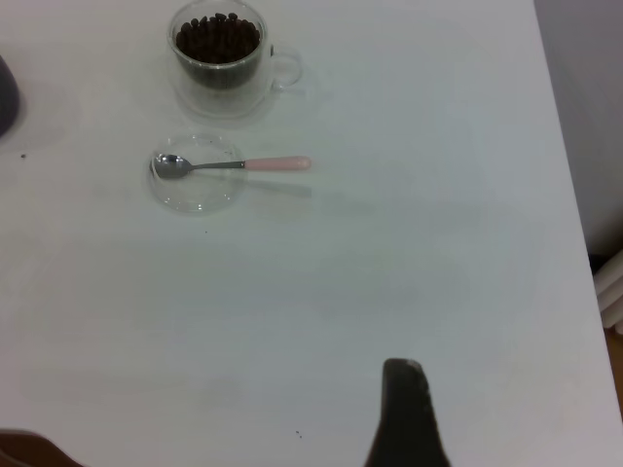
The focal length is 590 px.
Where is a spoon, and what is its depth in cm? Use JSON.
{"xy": [169, 165], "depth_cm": 54.2}
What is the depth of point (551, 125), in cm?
59.5
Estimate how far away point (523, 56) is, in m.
0.637
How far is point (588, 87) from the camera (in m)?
0.930
